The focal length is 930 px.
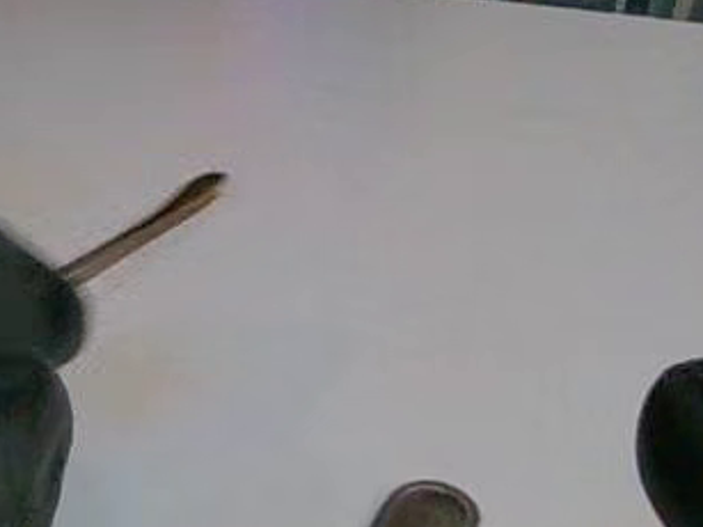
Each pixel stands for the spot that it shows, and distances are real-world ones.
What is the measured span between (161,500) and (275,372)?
55 millimetres

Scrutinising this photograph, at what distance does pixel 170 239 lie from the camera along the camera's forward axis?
11.90 inches

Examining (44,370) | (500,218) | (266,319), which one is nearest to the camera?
(44,370)

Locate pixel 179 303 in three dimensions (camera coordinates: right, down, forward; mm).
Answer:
(-50, 12, 267)

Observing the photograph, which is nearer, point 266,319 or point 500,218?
point 266,319

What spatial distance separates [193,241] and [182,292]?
32 mm

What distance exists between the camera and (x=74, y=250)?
0.291 meters

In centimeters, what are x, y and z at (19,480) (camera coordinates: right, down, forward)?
(-3.1, 2.0, 8.5)

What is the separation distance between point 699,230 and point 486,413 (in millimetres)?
147

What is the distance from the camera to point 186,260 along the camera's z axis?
0.953ft

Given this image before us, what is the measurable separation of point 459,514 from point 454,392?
4.6cm

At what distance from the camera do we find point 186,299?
0.270m

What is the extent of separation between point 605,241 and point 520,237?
2.9cm

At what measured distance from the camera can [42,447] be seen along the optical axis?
0.299 feet

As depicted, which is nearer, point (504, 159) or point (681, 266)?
point (681, 266)

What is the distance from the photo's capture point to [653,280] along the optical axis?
30.1 centimetres

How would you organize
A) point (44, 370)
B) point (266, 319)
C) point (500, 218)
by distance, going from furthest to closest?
point (500, 218) > point (266, 319) > point (44, 370)

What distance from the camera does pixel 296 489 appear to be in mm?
201

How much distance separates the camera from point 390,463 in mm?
211

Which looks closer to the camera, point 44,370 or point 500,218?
point 44,370

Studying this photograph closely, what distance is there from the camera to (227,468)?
0.672 feet

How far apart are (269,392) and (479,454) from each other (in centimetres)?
5.4

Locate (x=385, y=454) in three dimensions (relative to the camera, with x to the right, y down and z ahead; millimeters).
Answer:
(8, 45, 214)
